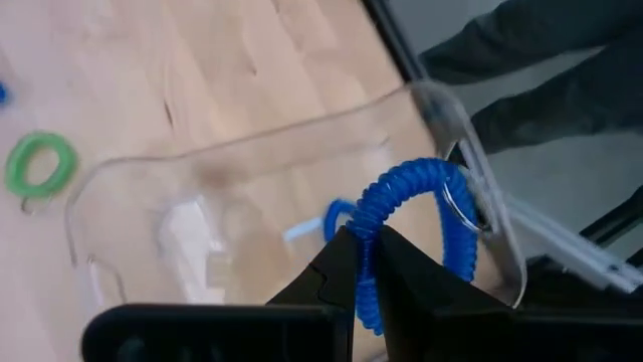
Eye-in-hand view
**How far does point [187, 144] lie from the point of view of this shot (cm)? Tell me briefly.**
The camera sees point [187, 144] at a depth of 29.2 cm.

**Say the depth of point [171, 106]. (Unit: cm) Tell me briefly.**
Along the camera's viewing axis, point [171, 106] is 29.4 cm out.

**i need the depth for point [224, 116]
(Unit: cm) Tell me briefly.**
The camera is separated from point [224, 116] by 30.4 cm.

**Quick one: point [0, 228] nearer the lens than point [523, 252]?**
Yes.

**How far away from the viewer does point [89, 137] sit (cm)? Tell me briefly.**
In this image, the depth of point [89, 137] is roughly 27.4 cm.

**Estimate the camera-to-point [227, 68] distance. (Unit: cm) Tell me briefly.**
The camera sees point [227, 68] at a depth of 31.2 cm.

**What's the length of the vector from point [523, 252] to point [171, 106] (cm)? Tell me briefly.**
Measured in 3D, the distance from point [523, 252] to point [171, 106] is 36.7 cm.

